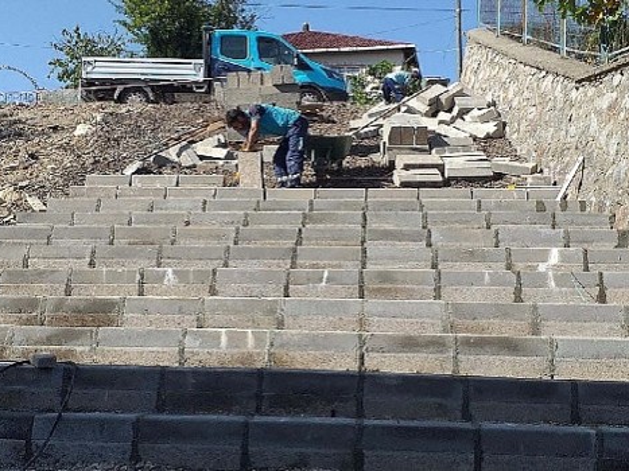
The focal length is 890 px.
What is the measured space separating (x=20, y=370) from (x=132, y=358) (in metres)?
0.73

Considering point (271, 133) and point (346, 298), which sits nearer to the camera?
point (346, 298)

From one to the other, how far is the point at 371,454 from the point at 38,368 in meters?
1.88

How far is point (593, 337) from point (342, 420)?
1.78 metres

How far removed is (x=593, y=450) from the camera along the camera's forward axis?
13.6 ft

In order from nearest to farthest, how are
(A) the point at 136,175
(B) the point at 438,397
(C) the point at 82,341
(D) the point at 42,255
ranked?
(B) the point at 438,397, (C) the point at 82,341, (D) the point at 42,255, (A) the point at 136,175

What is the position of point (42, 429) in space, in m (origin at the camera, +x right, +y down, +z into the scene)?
(-1.37, 0.98, 4.45)

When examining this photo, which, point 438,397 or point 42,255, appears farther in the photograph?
point 42,255

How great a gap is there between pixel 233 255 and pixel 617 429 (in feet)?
10.0

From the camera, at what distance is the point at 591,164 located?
7.53 m

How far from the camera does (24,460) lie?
438 cm

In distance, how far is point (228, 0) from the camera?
90.0 feet

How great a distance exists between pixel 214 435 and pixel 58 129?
845cm

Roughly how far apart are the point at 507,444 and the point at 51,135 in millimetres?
8773

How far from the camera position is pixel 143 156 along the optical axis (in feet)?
32.2

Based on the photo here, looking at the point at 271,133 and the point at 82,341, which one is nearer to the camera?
the point at 82,341

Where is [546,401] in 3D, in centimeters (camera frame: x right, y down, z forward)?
(115, 83, 447)

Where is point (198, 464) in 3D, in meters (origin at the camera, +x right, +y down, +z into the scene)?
(-0.56, 1.11, 4.28)

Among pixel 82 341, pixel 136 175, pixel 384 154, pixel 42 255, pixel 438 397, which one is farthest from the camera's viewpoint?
pixel 384 154

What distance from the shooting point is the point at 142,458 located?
4332 mm

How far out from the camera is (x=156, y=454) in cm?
433

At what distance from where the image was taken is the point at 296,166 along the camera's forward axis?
8530 millimetres

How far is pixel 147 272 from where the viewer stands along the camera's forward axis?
621cm
